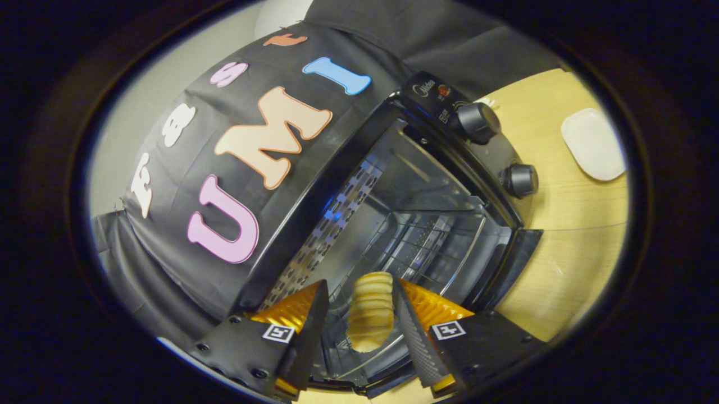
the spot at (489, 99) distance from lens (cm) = 33.5
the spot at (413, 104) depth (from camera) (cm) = 9.6
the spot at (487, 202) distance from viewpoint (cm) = 13.0
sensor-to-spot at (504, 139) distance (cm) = 11.9
